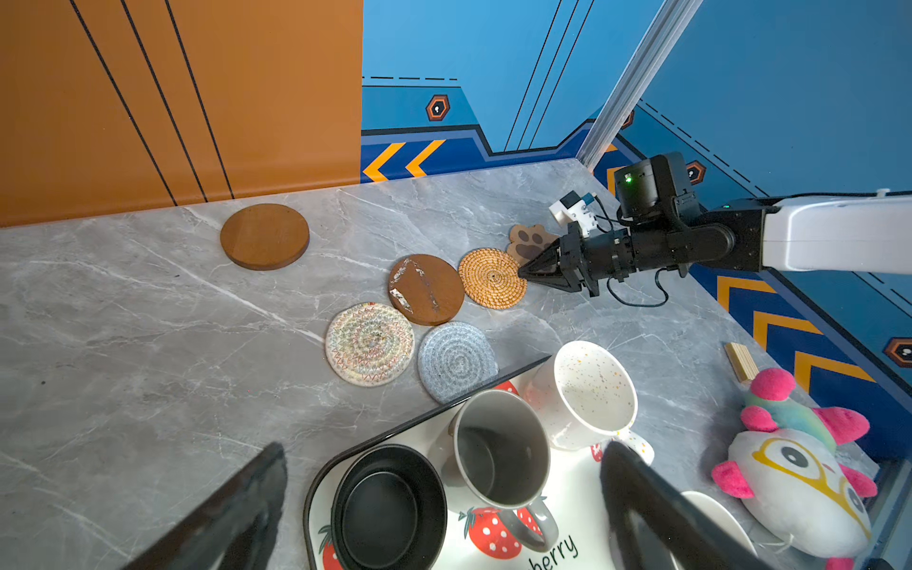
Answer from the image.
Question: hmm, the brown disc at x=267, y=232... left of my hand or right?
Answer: left

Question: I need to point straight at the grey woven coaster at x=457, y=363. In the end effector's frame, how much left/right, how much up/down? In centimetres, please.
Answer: right 2.0, down 18.2

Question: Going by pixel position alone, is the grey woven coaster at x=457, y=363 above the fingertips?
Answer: yes

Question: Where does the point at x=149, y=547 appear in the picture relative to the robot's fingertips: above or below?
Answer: below

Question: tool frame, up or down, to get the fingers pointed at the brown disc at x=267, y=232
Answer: down

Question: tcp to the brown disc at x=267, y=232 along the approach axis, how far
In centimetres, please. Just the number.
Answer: 36.4

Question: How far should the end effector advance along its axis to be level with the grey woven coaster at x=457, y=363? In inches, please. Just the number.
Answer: 10.1

